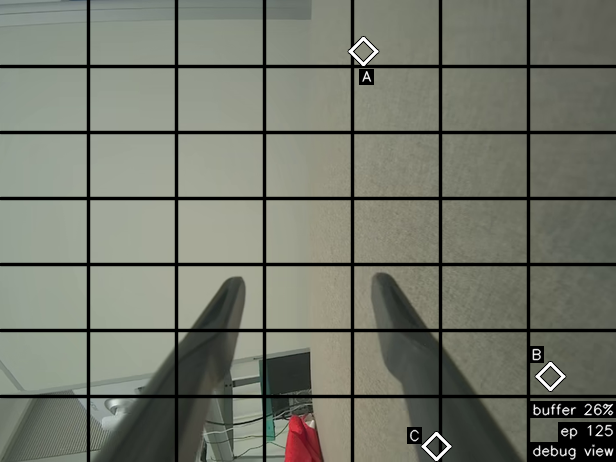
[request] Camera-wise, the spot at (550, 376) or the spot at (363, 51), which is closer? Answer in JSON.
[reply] {"answer": "spot at (550, 376)"}
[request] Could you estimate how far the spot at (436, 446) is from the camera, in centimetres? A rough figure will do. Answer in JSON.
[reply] {"answer_cm": 6}
